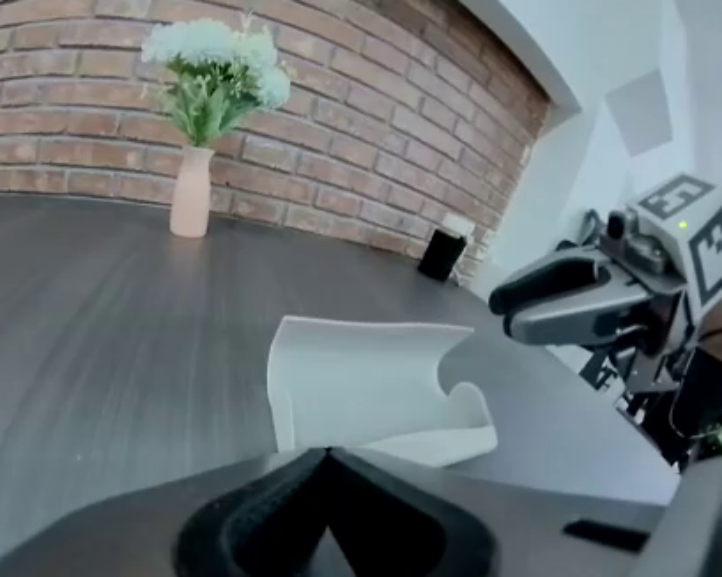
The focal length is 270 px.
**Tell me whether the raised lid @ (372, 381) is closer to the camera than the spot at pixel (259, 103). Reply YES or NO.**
YES.

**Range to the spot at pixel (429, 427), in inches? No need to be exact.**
About 8 in.

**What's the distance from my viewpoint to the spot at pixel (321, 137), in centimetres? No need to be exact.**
About 54 cm.

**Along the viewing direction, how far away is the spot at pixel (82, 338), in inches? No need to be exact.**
About 5 in.

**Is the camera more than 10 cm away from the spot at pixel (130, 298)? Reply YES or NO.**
YES.

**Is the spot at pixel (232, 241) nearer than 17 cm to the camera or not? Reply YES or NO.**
NO.

